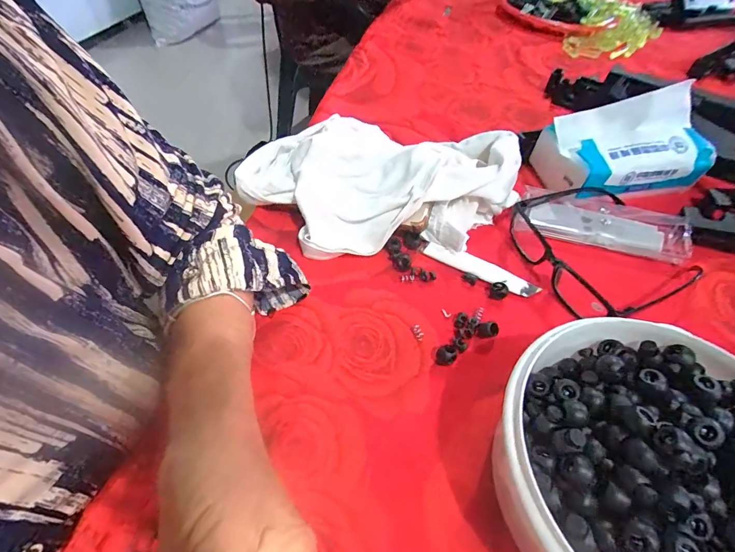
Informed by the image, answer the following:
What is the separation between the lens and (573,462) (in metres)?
0.201

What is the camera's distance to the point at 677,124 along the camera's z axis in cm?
40.5

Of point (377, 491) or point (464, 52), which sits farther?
point (464, 52)

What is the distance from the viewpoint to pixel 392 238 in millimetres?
368

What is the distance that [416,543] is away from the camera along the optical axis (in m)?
0.225

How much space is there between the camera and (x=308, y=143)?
0.401 metres

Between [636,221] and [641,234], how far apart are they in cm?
1.6

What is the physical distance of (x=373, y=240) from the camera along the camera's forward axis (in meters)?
0.349

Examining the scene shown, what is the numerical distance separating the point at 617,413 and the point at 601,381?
0.020 meters

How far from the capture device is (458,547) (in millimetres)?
225

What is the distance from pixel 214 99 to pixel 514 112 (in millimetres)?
1781

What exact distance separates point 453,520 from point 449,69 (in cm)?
63.3

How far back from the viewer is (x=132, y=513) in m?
0.220

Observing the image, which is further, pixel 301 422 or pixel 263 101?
pixel 263 101

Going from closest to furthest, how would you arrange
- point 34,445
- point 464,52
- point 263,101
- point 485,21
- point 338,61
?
point 34,445 < point 464,52 < point 485,21 < point 338,61 < point 263,101

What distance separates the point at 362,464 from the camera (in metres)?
0.251

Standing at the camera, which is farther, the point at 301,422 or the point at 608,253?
the point at 608,253

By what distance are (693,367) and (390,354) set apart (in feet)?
0.627

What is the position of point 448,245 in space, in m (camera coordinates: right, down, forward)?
(0.076, -0.029, 0.363)

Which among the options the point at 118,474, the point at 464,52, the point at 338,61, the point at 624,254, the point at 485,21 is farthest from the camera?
the point at 338,61

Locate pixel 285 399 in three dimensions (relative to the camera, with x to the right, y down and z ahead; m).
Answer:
(-0.058, 0.087, 0.272)

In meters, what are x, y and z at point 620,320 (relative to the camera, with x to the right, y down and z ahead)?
(0.156, 0.028, 0.237)

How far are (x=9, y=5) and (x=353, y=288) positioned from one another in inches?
10.21
